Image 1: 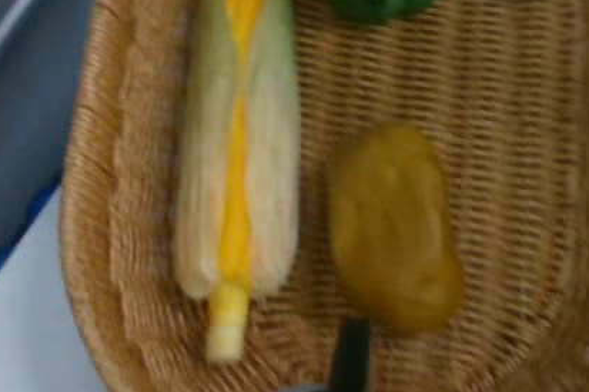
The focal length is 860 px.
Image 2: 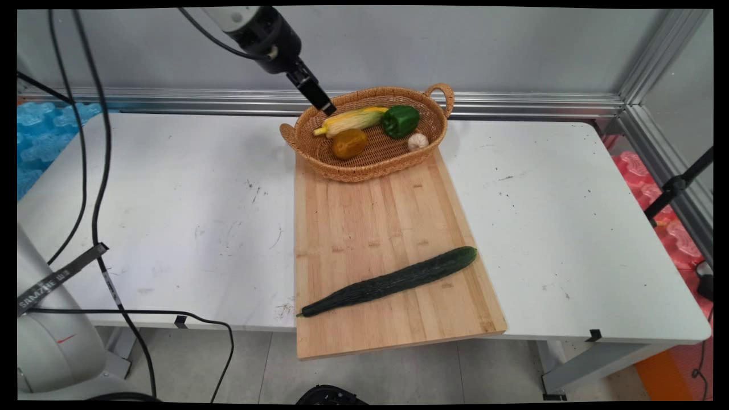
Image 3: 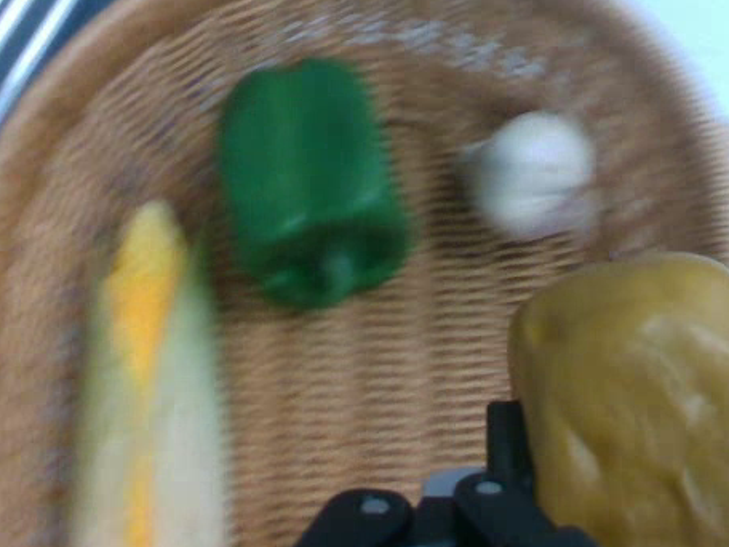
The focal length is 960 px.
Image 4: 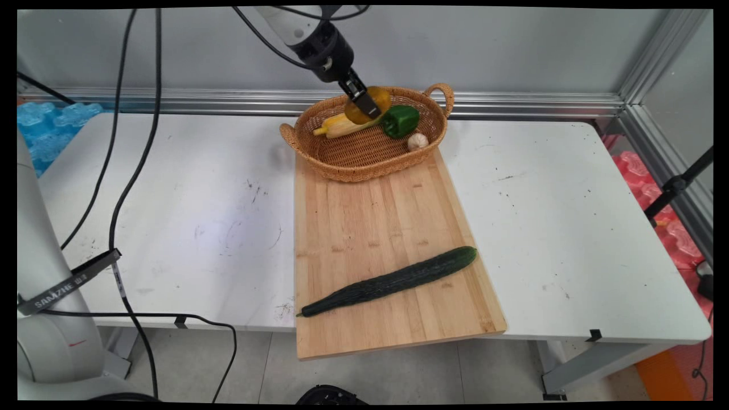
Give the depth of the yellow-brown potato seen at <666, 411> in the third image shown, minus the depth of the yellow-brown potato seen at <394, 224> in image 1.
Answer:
-21.6 cm.
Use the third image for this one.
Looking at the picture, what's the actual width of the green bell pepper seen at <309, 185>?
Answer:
6.2 cm.
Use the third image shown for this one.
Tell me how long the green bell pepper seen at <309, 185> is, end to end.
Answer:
9.1 cm.
